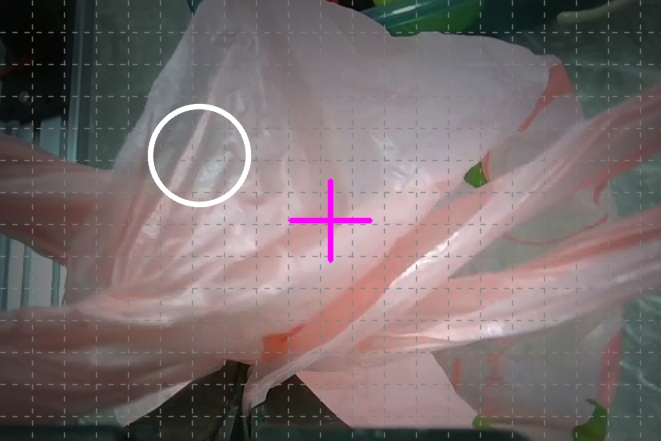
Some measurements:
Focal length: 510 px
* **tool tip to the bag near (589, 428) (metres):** 0.15
